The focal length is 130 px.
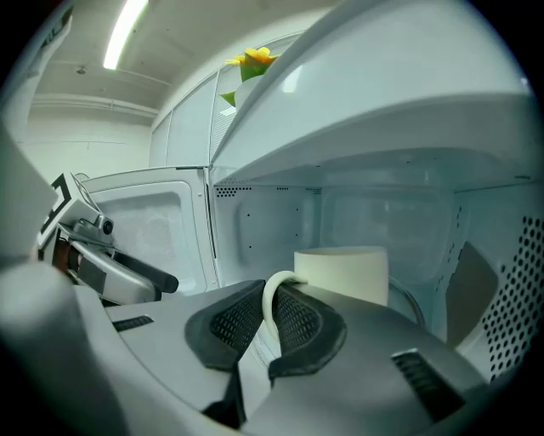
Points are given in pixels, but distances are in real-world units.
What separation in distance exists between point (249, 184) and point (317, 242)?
0.234 meters

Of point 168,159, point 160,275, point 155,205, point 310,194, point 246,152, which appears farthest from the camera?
point 168,159

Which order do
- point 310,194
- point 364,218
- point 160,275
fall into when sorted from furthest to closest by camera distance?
point 310,194, point 364,218, point 160,275

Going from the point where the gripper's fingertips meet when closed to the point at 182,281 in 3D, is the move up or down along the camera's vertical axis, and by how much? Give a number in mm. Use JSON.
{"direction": "down", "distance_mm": 62}

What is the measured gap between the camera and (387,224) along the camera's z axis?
0.193 meters

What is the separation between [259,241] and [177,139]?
1.960m

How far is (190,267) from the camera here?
19.1 centimetres

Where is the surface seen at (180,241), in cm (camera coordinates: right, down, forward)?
(-14.6, 4.0, 18.0)

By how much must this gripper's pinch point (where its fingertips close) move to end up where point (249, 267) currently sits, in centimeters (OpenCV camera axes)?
(-3.7, 5.0, 13.8)

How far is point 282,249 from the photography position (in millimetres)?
296

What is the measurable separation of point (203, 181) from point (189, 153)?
4.757 ft

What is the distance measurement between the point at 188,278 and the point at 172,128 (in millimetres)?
2309

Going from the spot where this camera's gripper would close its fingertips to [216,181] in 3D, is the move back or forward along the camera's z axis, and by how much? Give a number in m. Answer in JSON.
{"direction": "forward", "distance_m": 0.050}

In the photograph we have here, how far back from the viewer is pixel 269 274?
24.4cm

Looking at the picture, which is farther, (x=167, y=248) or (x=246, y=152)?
(x=167, y=248)

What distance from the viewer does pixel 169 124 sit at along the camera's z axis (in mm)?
1450

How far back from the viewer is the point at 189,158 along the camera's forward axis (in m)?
1.206

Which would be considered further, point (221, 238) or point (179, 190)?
point (221, 238)

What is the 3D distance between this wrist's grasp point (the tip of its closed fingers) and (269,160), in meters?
0.093

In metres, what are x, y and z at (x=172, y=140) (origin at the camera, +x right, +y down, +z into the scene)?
(-1.427, -1.096, 1.409)

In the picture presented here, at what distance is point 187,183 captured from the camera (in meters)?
0.166

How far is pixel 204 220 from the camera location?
185 millimetres

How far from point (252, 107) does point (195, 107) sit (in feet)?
6.142

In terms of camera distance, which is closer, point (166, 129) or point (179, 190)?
point (179, 190)

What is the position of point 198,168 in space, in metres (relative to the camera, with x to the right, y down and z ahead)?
(-0.109, -0.072, 0.170)

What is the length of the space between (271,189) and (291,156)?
0.191 m

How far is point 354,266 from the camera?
9.2 cm
